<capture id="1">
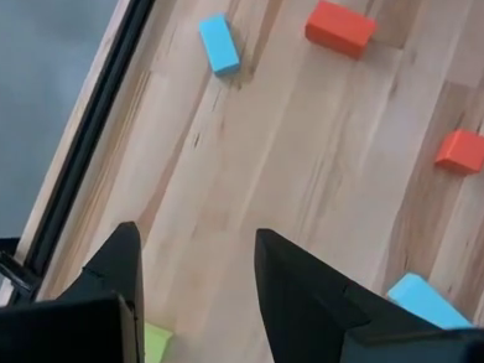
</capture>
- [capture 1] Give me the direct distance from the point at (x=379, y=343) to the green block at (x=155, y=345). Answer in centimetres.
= 36.1
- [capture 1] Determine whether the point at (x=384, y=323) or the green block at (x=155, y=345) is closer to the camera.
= point at (x=384, y=323)
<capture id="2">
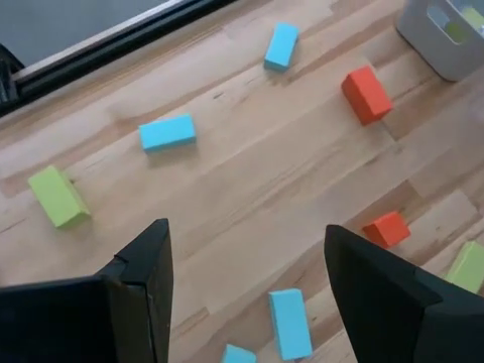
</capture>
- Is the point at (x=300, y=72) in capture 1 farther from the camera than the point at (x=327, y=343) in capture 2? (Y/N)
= Y
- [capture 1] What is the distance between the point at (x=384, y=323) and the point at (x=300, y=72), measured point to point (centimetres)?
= 39.1
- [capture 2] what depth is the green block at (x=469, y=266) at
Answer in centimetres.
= 35.5
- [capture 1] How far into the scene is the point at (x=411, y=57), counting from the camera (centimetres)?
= 42.3
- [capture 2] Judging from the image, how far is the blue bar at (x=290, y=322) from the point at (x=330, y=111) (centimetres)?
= 25.1
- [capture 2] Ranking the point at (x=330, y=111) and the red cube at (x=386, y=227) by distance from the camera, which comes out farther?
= point at (x=330, y=111)
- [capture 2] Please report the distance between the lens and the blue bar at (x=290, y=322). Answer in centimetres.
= 31.8
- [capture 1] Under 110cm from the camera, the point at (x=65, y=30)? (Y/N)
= N
